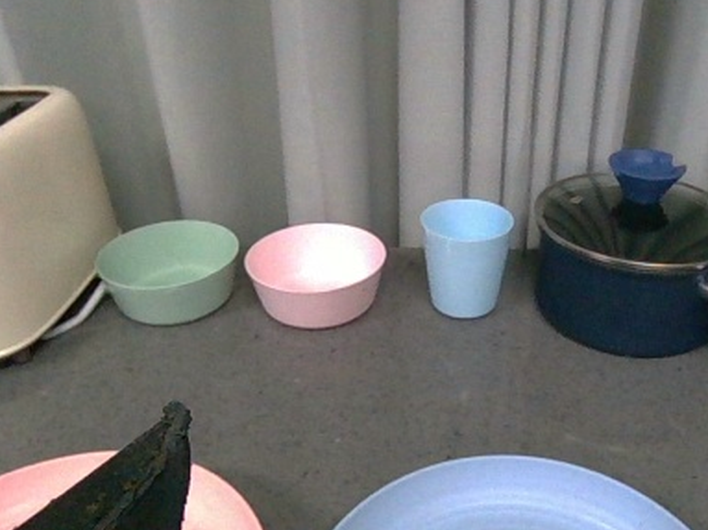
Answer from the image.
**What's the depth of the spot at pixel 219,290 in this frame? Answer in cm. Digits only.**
63.3

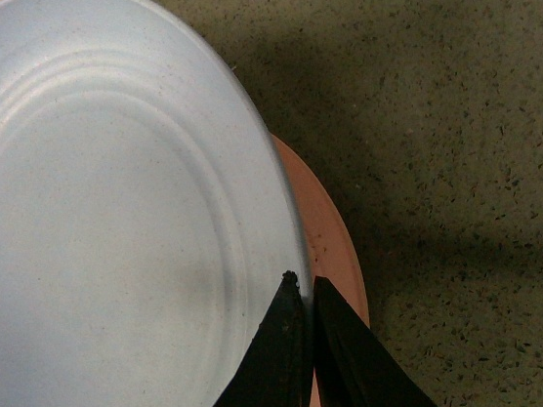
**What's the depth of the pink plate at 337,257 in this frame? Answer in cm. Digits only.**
16.5

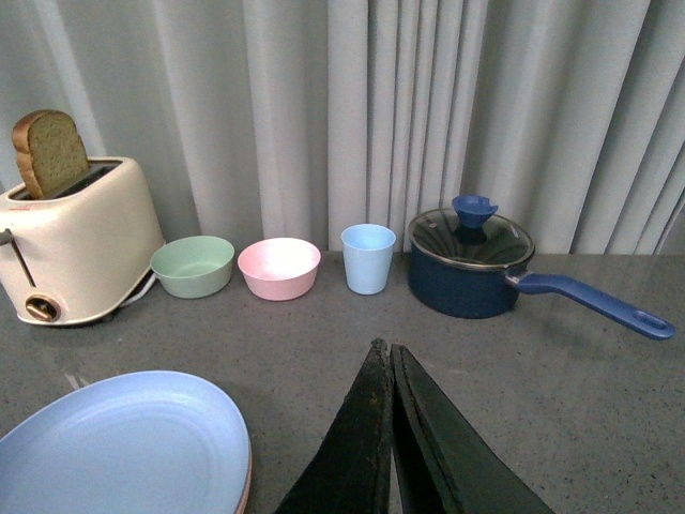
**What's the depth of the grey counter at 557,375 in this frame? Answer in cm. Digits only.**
48.1

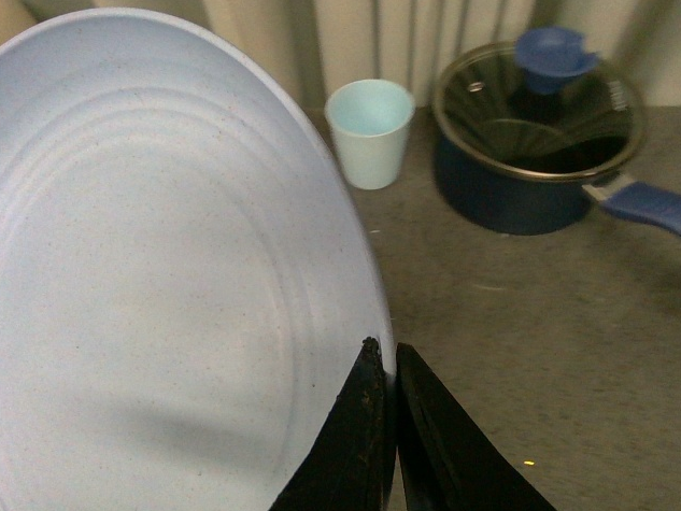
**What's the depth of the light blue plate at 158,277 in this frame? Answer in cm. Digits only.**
14.2

